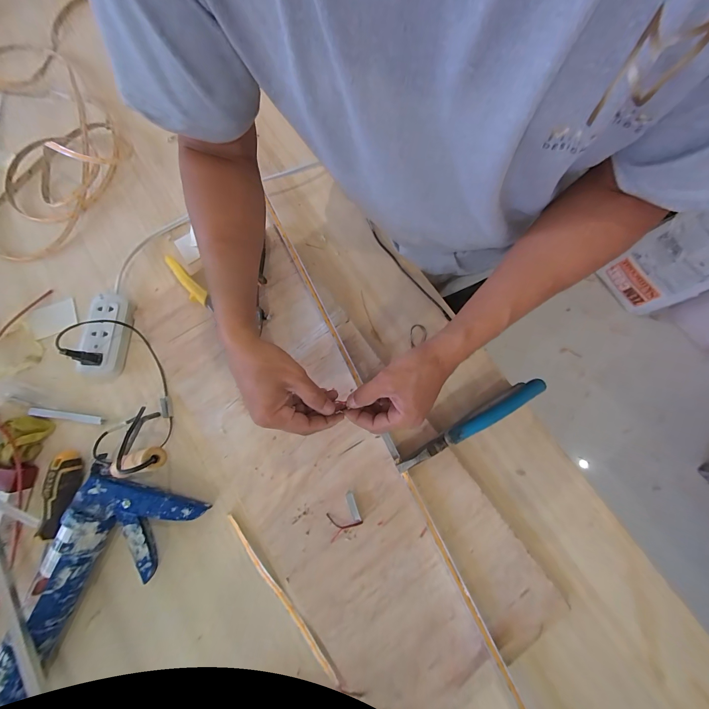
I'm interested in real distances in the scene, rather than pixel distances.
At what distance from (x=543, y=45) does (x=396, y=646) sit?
0.523 meters

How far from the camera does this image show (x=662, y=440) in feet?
3.680

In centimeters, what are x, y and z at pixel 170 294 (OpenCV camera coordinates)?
(-28.3, -9.3, 46.6)

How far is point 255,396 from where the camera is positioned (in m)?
0.302

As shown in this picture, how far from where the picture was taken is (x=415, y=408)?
309mm

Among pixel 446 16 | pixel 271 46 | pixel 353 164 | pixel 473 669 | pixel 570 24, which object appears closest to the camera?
pixel 570 24

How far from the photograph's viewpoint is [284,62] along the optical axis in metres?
0.206

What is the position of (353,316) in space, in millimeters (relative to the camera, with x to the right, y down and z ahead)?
(-1, -57, 450)

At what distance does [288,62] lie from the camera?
8.01 inches

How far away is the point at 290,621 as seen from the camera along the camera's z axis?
0.362 m

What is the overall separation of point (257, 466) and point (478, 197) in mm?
391

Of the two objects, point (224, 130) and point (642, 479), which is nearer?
point (224, 130)

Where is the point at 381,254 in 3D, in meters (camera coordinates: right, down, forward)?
(0.042, -0.157, 0.476)

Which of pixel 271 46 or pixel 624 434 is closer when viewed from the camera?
pixel 271 46

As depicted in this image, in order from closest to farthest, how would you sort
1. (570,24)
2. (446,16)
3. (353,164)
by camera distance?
1. (570,24)
2. (446,16)
3. (353,164)

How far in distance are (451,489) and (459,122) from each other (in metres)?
0.377

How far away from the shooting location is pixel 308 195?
19.88 inches

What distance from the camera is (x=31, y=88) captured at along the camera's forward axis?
558 millimetres

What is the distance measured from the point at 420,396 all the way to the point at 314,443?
6.76 inches

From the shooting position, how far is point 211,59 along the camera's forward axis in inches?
9.16

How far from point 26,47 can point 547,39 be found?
0.935m

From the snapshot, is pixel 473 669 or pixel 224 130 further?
pixel 473 669

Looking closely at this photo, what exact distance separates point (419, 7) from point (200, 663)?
0.608 m
